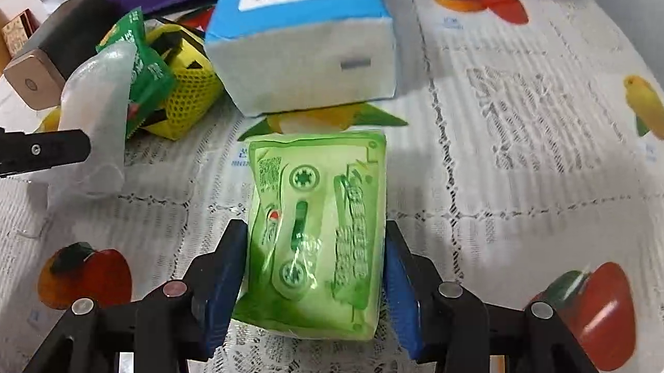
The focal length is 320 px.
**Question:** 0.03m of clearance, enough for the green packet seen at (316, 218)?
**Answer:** no

